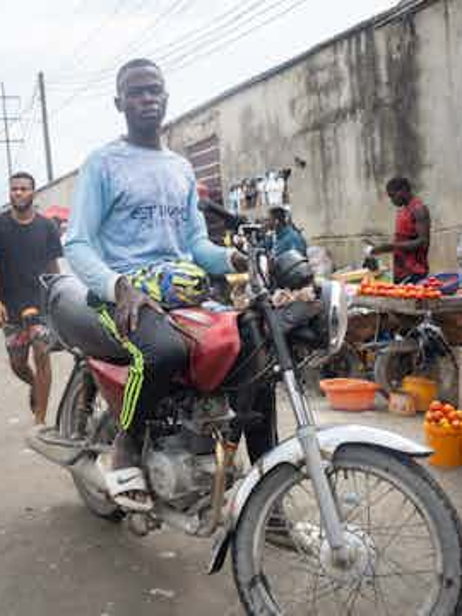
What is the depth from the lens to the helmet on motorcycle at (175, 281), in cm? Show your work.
Edge pixels: (130, 282), (209, 276)
True size parallel to the image plane ≈ 32.7 cm
Size in pixels = sqrt((209 - 130)^2 + (282 - 276)^2) = 79 px
Focal length ≈ 710 px
Distance from the camera = focal length * true size / size in pixels = 710 * 32.7 / 79 = 293.9 cm
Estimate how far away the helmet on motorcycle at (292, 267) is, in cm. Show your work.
Edge pixels: (271, 272), (314, 272)
True size parallel to the image plane ≈ 15.6 cm
Size in pixels = 314 - 271 = 43 px
Distance from the camera = focal length * true size / size in pixels = 710 * 15.6 / 43 = 257.6 cm
